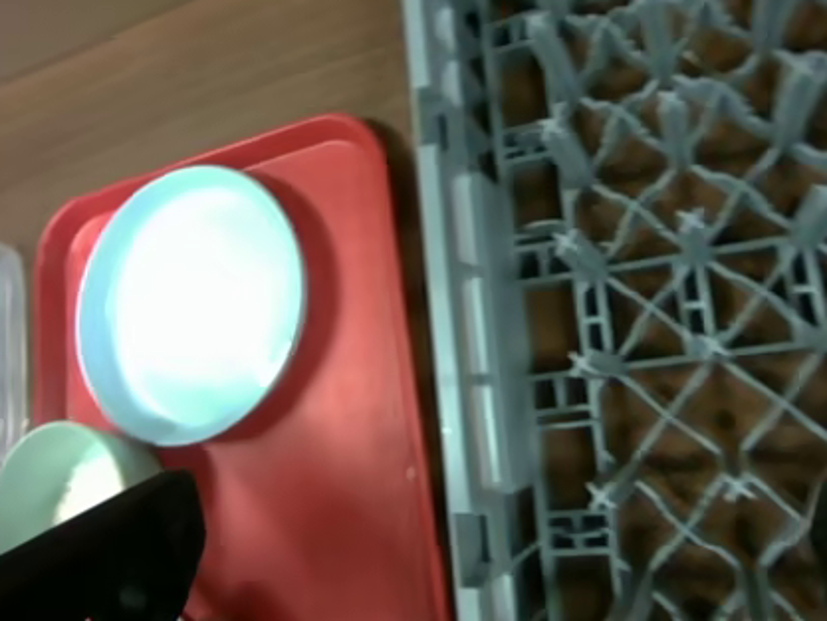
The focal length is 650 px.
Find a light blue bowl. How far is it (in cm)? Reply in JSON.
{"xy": [193, 280], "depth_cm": 44.1}
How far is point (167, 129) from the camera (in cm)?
48.0
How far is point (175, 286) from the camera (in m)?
0.45
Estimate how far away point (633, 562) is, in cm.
32.2
